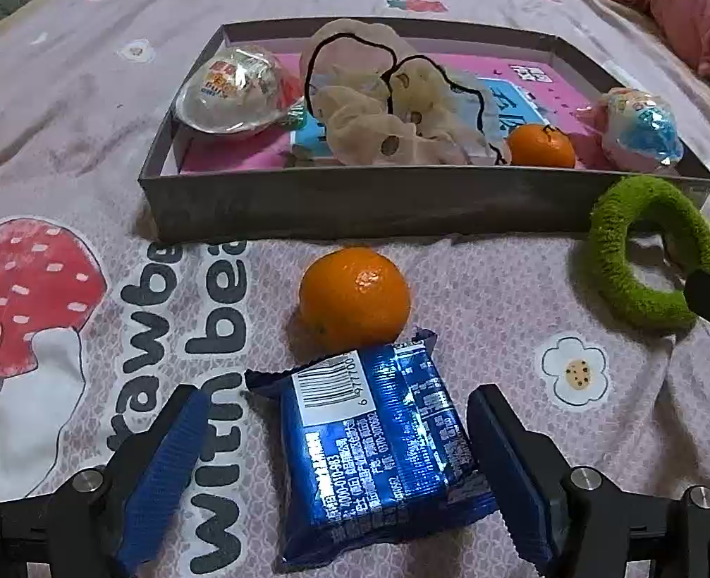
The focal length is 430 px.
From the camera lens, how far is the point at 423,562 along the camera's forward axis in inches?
4.30

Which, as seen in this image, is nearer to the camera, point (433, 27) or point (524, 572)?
point (524, 572)

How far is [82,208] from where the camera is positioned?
0.615ft

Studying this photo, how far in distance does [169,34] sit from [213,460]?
0.381m

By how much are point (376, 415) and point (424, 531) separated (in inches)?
1.53

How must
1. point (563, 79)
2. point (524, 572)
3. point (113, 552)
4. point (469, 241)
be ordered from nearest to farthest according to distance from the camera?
point (113, 552) → point (524, 572) → point (469, 241) → point (563, 79)

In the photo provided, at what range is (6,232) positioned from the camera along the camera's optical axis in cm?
16.7

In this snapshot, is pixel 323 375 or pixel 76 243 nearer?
pixel 323 375

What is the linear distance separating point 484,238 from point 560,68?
0.249 meters

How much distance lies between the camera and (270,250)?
17.5 centimetres

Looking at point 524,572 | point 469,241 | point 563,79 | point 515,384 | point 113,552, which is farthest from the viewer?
point 563,79

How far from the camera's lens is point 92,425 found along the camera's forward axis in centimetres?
12.5

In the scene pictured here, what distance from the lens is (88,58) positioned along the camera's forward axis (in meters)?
0.293

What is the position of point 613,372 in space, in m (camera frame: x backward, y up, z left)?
(-0.155, -0.035, -0.107)

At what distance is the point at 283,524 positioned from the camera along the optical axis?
11.4 centimetres

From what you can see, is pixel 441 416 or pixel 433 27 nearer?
pixel 441 416

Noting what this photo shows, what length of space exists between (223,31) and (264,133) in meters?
0.150

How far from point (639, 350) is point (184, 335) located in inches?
7.47

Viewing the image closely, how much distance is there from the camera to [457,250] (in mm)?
184

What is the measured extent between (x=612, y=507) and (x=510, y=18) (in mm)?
542

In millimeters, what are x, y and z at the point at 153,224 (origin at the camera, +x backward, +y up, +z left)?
(-180, 29, 91)

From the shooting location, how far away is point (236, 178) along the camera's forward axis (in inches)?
6.27

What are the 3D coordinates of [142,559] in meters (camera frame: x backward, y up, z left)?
(-0.063, -0.051, 0.040)
